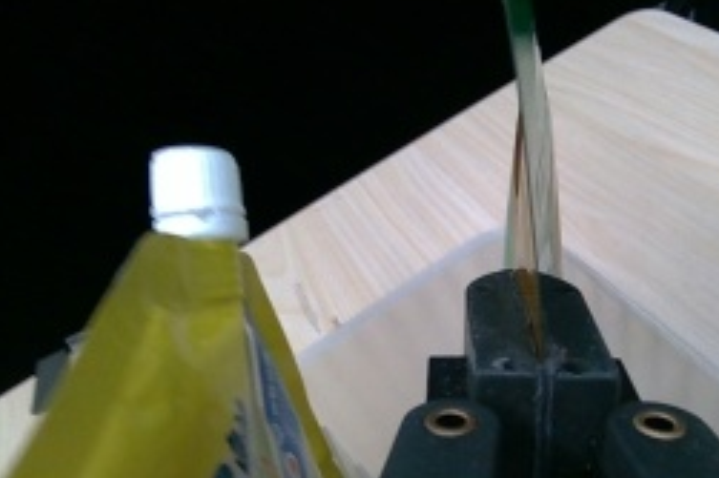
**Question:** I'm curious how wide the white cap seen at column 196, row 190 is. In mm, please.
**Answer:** 20mm

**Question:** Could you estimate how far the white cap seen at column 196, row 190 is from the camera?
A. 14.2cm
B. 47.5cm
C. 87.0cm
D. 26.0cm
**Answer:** A. 14.2cm

